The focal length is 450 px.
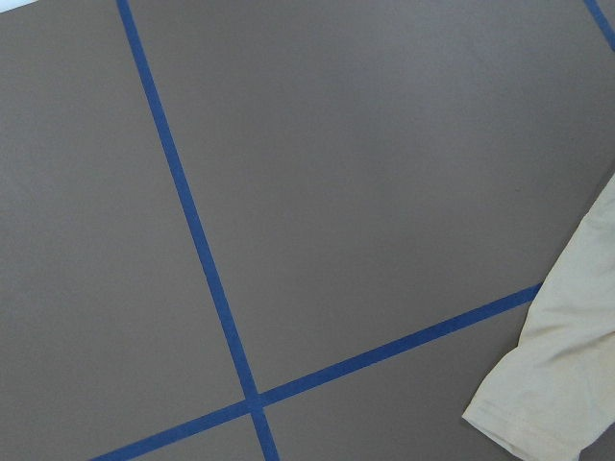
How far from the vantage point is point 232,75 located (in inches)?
15.23

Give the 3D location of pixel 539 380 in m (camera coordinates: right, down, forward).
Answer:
(0.169, 0.108, 0.325)

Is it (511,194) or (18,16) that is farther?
(18,16)

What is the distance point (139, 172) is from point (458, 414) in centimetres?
31.2

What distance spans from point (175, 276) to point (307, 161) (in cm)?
14.0

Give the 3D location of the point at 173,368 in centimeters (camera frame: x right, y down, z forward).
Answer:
(-10.1, 10.1, 33.5)

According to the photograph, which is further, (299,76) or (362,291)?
(299,76)

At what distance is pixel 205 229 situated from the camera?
0.358 metres

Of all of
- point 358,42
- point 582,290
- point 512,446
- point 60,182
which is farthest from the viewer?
point 358,42

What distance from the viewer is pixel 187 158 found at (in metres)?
0.371

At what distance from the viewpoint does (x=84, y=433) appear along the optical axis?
0.325 metres

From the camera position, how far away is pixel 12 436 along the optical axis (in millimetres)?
325

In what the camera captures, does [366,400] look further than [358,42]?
No

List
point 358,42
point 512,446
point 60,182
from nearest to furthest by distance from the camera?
1. point 512,446
2. point 60,182
3. point 358,42

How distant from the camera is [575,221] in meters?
0.359

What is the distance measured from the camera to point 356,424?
1.071ft

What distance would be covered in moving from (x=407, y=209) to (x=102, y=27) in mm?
313

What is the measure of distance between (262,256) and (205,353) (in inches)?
3.35

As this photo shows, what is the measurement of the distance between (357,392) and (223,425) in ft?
0.333

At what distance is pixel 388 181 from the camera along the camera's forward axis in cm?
36.6

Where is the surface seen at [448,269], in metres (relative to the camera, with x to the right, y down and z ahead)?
(0.110, 0.029, 0.351)

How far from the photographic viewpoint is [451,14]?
0.399 meters

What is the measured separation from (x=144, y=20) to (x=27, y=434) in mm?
351
